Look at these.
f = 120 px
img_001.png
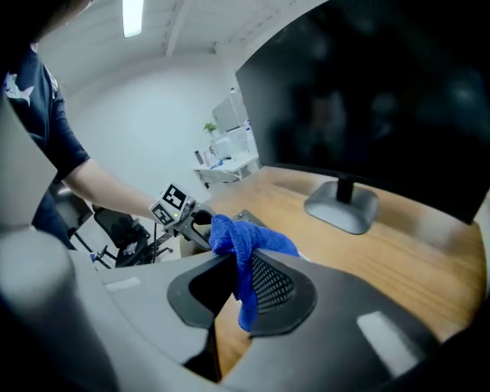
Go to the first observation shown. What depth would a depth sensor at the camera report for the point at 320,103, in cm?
17.1 centimeters
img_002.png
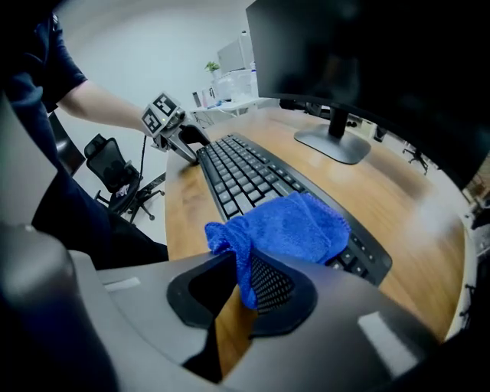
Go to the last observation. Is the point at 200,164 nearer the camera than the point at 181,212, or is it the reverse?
the point at 181,212
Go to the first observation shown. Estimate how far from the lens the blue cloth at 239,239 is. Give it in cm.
10.1 centimeters
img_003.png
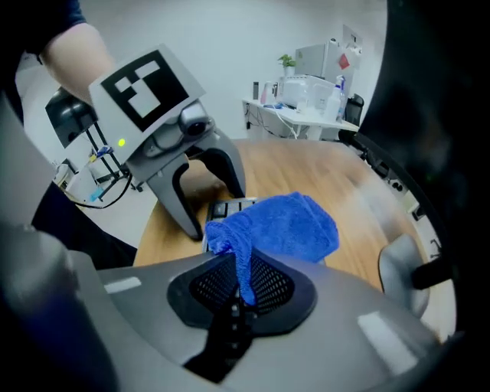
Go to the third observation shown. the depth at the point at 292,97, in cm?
69.9 centimeters
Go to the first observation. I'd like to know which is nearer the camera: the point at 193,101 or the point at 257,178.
the point at 257,178
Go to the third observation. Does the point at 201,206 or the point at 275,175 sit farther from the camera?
the point at 275,175
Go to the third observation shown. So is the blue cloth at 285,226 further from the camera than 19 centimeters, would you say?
no
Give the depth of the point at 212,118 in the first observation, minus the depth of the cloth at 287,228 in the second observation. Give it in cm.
156.8 centimeters
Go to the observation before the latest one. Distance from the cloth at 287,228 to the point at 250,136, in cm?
31.0 centimeters
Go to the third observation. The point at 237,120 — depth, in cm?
142.8 centimeters
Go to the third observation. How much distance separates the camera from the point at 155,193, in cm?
10.2 centimeters
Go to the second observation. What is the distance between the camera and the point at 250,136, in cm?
33.8 centimeters
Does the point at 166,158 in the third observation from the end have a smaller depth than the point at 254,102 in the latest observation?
no
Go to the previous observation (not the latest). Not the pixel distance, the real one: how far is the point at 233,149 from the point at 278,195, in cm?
17.6 centimeters
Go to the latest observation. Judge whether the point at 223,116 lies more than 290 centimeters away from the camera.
no
